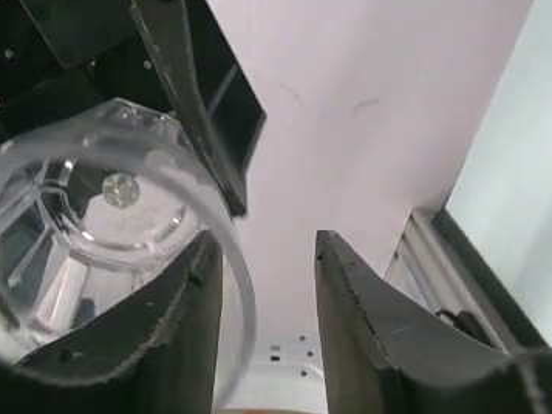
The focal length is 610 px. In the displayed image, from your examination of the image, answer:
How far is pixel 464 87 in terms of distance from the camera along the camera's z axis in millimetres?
750

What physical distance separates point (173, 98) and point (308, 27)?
0.551 m

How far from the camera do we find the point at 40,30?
0.224m

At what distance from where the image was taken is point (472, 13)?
2.326 feet

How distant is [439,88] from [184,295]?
70.3cm

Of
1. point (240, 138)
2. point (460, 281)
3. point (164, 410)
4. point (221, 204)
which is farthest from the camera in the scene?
point (460, 281)

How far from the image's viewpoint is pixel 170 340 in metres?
0.083

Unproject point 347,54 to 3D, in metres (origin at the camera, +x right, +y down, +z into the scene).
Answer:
(0.086, -0.184, 0.722)

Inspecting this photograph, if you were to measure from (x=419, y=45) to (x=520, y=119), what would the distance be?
0.166 meters

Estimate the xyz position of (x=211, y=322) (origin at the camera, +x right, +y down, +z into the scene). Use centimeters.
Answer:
(-1.3, 2.3, 12.1)

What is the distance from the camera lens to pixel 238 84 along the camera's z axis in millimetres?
236

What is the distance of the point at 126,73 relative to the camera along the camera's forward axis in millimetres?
246

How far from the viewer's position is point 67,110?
235 millimetres

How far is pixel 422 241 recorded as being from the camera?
786mm

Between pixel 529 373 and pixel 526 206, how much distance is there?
0.595 meters

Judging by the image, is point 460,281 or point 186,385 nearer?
point 186,385

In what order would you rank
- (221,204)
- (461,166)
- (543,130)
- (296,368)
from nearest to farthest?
(221,204), (296,368), (543,130), (461,166)

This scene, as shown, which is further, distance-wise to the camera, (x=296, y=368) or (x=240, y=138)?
(x=296, y=368)

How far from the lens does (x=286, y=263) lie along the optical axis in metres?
0.846

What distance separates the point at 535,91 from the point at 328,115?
0.812 feet

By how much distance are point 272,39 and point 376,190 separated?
245 millimetres

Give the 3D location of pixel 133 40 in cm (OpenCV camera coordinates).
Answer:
(-5.7, -6.6, 23.7)

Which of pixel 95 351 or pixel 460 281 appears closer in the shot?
pixel 95 351
